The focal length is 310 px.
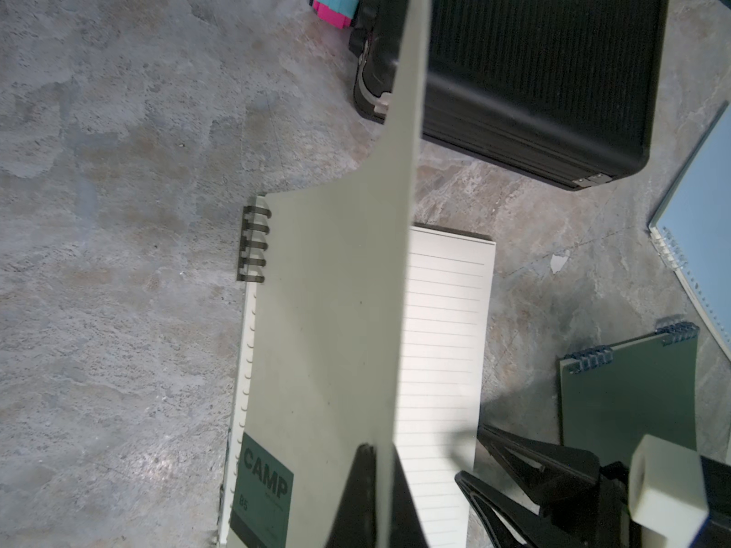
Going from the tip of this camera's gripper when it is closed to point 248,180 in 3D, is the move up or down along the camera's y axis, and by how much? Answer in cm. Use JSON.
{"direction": "up", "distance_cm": 10.7}

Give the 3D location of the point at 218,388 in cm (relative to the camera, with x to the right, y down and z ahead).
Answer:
(-9.1, 6.7, 19.5)

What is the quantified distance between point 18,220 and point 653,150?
1.635 feet

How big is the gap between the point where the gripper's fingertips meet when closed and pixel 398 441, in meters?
0.149

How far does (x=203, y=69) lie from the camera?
0.636 ft

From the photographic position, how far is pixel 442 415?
238mm

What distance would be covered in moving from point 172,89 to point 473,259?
0.228m

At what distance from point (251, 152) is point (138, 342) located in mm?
126

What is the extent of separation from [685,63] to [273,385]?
48.5cm

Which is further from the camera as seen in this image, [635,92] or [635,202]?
[635,202]

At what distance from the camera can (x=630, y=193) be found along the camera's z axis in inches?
11.46

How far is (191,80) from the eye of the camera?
19.2 centimetres

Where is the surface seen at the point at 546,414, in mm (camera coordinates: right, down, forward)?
(163, 118, 268)

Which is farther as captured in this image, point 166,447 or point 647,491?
point 166,447

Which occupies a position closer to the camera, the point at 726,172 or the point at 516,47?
the point at 516,47

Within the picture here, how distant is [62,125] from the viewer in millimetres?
175

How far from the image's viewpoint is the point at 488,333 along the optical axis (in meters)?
0.249

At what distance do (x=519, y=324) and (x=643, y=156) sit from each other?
0.141 metres

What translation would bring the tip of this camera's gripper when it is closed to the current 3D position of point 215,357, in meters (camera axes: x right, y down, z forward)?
(-0.097, -0.003, 0.100)

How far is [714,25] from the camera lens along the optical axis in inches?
12.60

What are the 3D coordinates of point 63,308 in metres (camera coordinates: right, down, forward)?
(-0.166, 0.018, 0.175)

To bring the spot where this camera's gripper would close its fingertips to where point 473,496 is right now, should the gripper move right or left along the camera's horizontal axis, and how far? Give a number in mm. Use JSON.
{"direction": "right", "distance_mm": 72}

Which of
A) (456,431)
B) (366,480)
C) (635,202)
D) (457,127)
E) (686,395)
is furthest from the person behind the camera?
(686,395)

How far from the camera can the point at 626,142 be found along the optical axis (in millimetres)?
202

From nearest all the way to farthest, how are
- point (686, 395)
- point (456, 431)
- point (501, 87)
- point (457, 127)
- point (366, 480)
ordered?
point (366, 480) → point (501, 87) → point (457, 127) → point (456, 431) → point (686, 395)

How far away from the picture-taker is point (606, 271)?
28.4 centimetres

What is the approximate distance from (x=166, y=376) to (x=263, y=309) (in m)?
0.067
